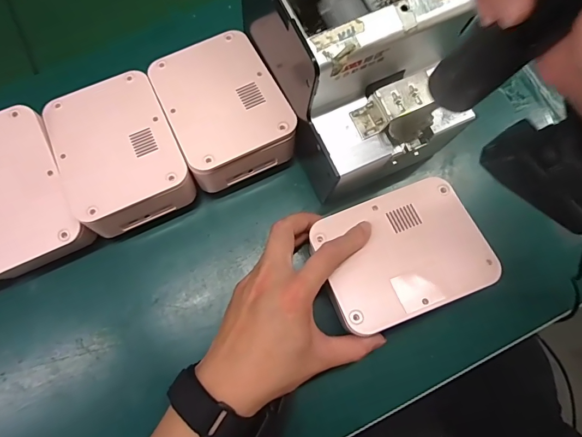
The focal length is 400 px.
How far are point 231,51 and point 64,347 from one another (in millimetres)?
303

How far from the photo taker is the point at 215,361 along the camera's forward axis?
0.282m

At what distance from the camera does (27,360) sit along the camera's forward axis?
32.8 cm

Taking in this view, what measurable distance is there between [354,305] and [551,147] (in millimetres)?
163

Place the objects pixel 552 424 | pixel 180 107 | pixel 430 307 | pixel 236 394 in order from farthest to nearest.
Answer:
pixel 552 424 → pixel 180 107 → pixel 430 307 → pixel 236 394

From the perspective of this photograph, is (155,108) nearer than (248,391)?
No

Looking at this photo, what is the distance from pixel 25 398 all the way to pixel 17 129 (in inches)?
8.98

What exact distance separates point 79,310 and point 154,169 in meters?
0.149

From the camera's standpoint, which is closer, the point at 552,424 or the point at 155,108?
the point at 155,108

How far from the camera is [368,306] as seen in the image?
30.8 centimetres

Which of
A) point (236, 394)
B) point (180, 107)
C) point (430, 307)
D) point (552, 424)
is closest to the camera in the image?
point (236, 394)

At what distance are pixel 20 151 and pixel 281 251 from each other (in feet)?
0.760

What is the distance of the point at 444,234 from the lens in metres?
0.325

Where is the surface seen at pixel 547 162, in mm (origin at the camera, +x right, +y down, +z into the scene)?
(134, -29, 217)

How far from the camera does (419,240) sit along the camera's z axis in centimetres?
32.6

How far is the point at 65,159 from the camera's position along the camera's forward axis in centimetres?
32.3

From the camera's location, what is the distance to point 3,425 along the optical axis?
32.2 centimetres

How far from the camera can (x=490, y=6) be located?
0.181 metres

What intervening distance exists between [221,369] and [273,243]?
9.9cm

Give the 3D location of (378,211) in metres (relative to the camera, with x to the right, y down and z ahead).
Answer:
(0.072, -0.006, 0.334)

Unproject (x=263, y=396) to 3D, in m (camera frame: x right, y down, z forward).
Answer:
(-0.020, 0.124, 0.277)

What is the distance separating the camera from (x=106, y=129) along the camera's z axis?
1.091ft

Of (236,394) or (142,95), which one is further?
(142,95)
